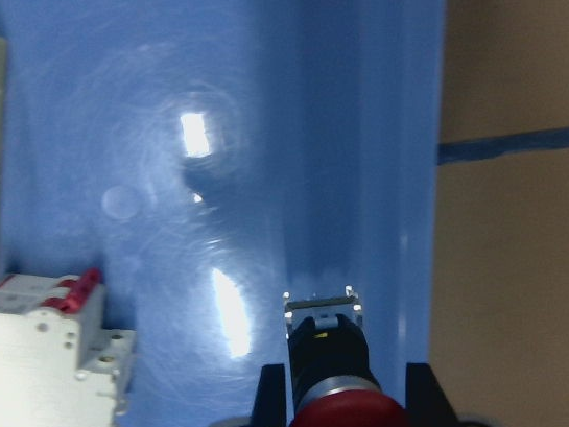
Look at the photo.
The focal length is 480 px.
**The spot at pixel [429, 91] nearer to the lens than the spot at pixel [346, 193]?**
Yes

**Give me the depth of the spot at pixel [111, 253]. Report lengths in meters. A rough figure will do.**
About 0.22 meters

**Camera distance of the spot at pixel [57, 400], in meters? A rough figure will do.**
About 0.21 meters

